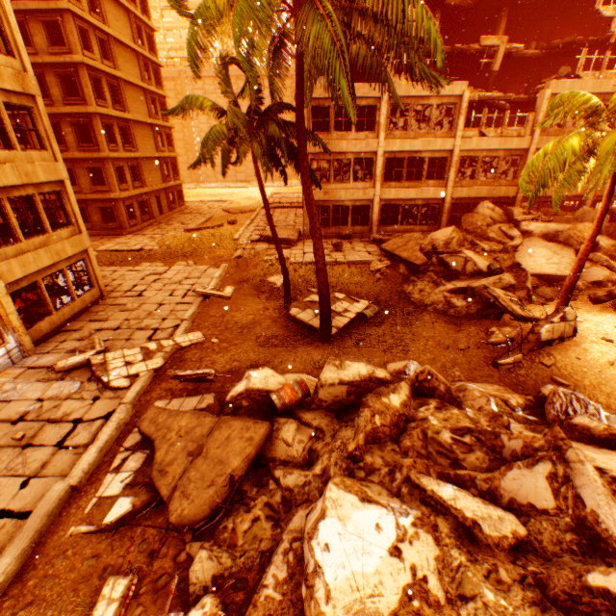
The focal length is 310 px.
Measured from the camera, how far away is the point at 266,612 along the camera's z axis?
4.22 m

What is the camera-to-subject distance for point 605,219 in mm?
17672

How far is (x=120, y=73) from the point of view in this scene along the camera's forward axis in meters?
26.5

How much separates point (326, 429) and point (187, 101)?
1099 centimetres

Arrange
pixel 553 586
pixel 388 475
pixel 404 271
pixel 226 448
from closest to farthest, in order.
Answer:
pixel 553 586
pixel 388 475
pixel 226 448
pixel 404 271

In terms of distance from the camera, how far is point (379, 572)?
3961mm

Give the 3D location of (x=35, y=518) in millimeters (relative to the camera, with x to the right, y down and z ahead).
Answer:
(-5329, 4108, 6016)

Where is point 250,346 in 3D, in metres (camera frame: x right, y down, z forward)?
(-2.12, 1.41, 11.40)

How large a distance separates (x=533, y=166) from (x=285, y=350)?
12.4m

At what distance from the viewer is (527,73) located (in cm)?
2856

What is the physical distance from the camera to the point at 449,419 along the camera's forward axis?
6121mm

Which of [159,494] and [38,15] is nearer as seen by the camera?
[159,494]

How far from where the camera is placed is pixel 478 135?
21359 millimetres

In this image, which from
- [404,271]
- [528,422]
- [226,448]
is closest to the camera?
[226,448]

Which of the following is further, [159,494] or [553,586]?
[159,494]

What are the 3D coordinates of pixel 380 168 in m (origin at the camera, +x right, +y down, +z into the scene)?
(4.90, -9.37, 20.75)

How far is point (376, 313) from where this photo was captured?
44.5ft

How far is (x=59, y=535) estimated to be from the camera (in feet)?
19.4

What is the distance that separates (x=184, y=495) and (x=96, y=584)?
183 centimetres

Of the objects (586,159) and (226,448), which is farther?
(586,159)

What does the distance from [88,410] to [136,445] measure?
2.42 metres

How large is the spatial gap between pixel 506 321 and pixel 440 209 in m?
12.3

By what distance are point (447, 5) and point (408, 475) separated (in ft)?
101
